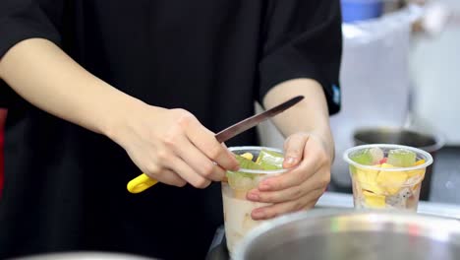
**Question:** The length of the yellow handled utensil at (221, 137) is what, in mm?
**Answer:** About 206 millimeters.

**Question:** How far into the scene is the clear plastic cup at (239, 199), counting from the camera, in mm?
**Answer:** About 1045 millimeters.

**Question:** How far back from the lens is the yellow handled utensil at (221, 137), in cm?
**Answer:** About 100.8 centimeters.

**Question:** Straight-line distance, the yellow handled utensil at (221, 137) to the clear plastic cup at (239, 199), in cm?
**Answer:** About 7.8 centimeters.

